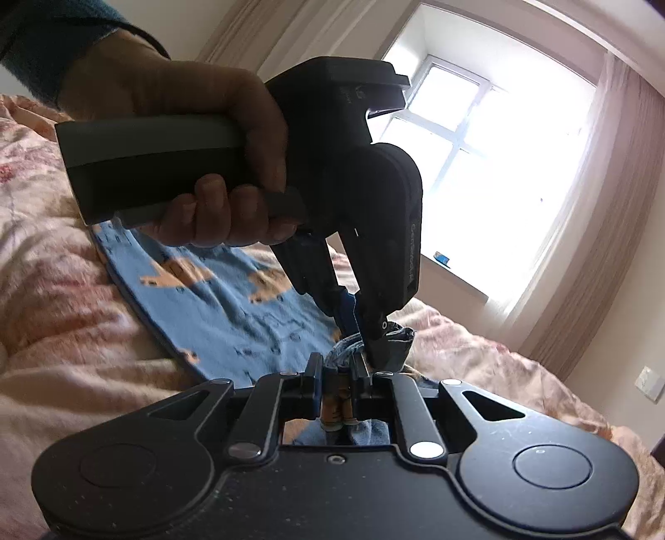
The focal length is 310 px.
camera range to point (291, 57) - 1638 millimeters
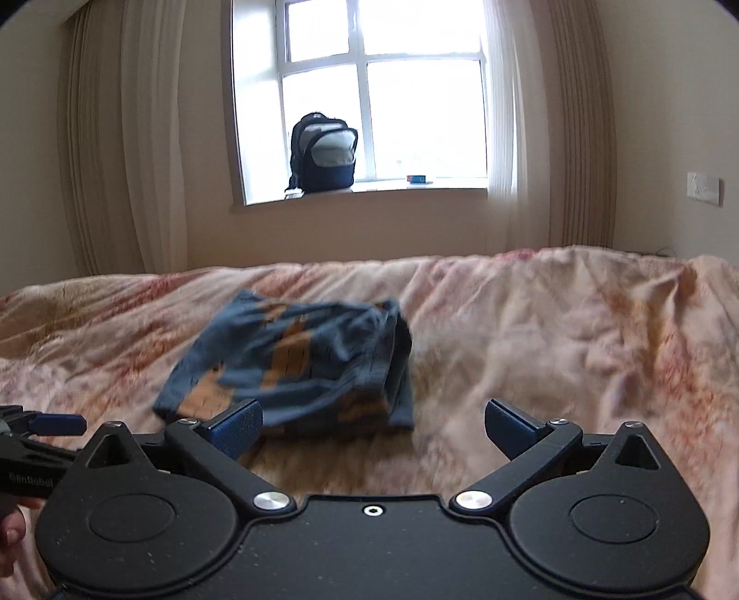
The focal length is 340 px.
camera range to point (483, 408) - 263 millimeters
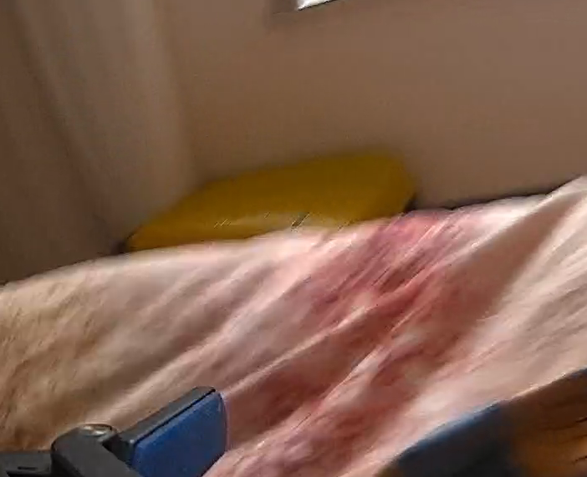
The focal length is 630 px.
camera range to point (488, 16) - 1342 millimeters
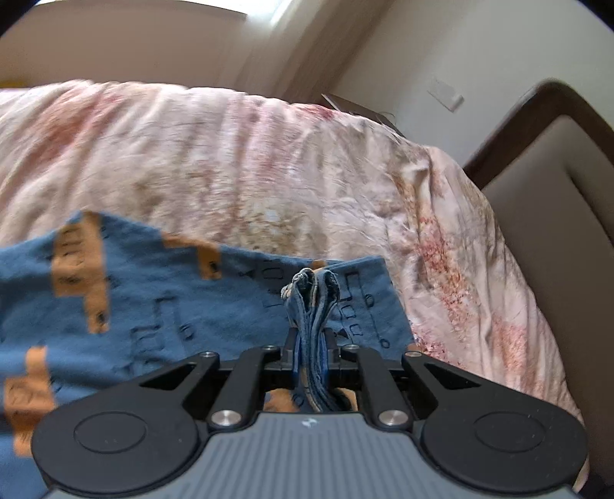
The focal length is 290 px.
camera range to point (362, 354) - 94 millimeters
